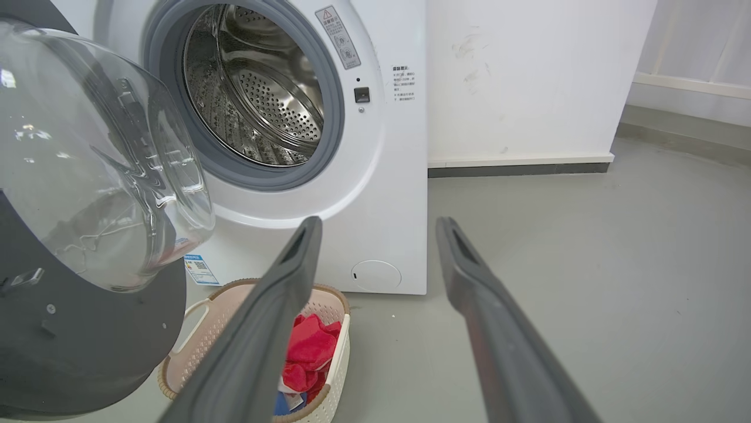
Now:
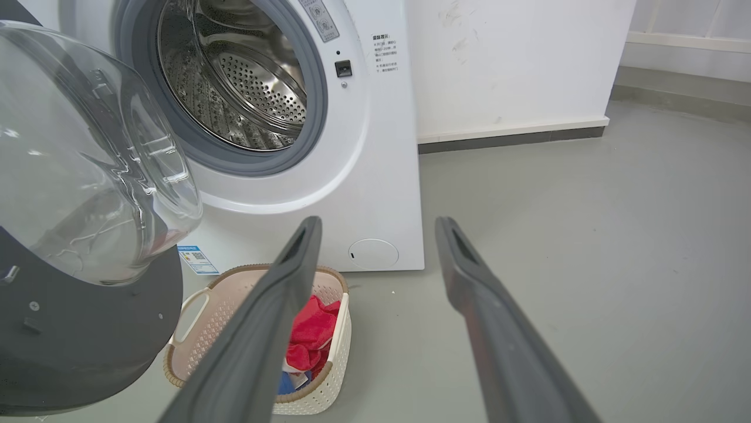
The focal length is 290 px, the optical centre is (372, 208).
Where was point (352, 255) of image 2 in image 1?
[354, 275]
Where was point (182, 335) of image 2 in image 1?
[178, 346]
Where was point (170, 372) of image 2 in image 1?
[164, 383]
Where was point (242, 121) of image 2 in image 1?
[255, 135]
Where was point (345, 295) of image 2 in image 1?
[346, 316]
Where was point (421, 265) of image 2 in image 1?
[423, 290]
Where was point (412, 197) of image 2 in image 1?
[420, 222]
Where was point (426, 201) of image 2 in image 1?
[431, 225]
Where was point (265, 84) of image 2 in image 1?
[281, 102]
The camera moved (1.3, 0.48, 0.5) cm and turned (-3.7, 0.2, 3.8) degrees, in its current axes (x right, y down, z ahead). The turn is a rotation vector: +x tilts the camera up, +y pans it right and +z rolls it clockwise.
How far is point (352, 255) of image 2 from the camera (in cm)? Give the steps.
Match in image 1: (354, 275)
Lens distortion: small
With the camera's turn undone = (354, 275) rotated by (3.7, -0.2, -3.8) degrees = (357, 257)
Shift in x = 357 - 352 = 5 px, too small to triangulate
Depth by eye ≈ 66.3 cm
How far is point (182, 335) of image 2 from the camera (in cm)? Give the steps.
Match in image 1: (178, 346)
Lens distortion: small
With the camera's turn undone = (178, 346) rotated by (3.7, -0.2, -3.8) degrees = (191, 336)
Shift in x = 191 - 182 = 9 px, too small to triangulate
Depth by eye ≈ 50.5 cm
